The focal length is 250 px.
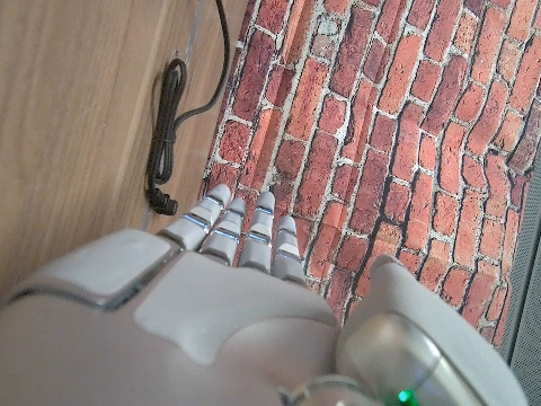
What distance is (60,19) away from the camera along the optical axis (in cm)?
12.8

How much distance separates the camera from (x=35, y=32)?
117mm

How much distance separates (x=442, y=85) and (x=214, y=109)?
574mm

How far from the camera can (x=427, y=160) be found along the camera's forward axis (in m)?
0.64

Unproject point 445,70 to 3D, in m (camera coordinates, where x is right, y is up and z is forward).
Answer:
(0.445, 0.309, 0.639)

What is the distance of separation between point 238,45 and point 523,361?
169.2 centimetres

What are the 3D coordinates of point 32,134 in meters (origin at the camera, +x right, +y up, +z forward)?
(-0.118, 0.031, 0.127)

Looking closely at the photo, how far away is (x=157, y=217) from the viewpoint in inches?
13.02

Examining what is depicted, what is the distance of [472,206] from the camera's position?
0.63 meters

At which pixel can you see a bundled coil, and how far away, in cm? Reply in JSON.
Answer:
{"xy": [167, 124], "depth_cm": 26.0}

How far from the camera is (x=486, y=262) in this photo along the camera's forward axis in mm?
620

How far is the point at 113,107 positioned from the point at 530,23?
99.9cm

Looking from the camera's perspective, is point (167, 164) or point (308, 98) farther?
point (308, 98)

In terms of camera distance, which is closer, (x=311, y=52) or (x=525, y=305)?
(x=311, y=52)

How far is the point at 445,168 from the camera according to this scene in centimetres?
64.5

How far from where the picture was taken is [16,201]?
0.417 feet

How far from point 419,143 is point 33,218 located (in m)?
0.73
